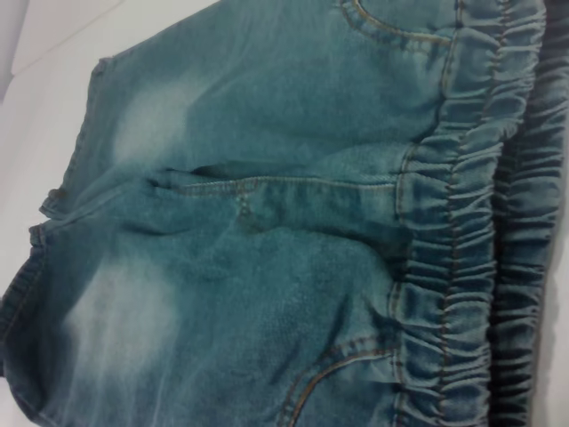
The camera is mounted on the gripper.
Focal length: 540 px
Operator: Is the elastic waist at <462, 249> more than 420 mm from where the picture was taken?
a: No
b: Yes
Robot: a
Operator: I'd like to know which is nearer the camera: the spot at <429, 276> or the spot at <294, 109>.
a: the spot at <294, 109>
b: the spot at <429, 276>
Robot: b
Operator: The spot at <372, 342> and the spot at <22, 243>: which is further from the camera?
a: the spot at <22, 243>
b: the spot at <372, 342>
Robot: a
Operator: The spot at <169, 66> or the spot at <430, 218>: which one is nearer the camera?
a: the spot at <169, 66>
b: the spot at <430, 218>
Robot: b
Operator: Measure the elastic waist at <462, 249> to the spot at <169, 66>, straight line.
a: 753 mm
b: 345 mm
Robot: b
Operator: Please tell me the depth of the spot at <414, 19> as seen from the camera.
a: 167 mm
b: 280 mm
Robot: b
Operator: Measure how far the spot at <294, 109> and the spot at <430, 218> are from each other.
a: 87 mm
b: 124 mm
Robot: b
